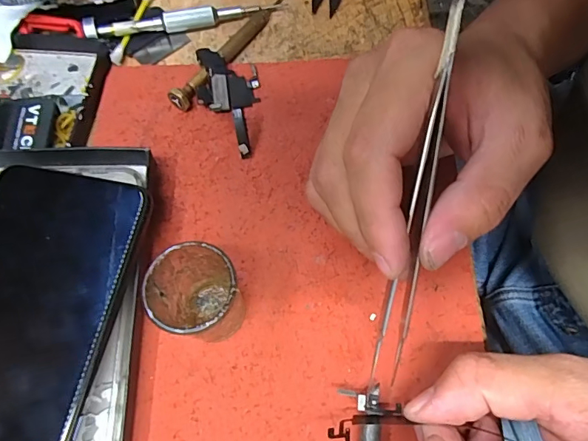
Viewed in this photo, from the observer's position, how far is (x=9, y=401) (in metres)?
0.182

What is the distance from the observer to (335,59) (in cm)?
28.0

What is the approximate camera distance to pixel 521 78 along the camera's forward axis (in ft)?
0.596

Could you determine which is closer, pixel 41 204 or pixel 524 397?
pixel 524 397

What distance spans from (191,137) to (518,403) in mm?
207

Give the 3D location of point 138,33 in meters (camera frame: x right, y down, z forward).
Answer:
(-0.099, -0.119, 0.293)

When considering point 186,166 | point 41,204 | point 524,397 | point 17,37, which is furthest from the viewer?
point 17,37

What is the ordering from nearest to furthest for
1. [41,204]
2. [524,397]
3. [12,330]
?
[524,397] < [12,330] < [41,204]

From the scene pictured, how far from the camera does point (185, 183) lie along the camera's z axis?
25.0 centimetres

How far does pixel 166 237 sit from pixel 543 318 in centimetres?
31.8

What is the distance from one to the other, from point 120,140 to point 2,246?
3.47 inches

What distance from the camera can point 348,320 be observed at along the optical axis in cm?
21.6

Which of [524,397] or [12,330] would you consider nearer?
[524,397]

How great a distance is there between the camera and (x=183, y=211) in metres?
0.244

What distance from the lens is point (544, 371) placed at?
16.3 cm

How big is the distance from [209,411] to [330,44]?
226 mm

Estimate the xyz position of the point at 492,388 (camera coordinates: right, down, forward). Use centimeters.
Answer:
(7.3, 6.2, 16.5)

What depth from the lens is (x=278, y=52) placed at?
0.293 metres

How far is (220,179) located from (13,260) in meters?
0.104

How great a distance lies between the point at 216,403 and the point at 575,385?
0.143m

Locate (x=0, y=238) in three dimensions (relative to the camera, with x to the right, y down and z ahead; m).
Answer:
(-0.132, 0.008, 0.207)

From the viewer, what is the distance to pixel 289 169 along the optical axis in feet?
0.826

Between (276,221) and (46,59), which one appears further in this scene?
(46,59)
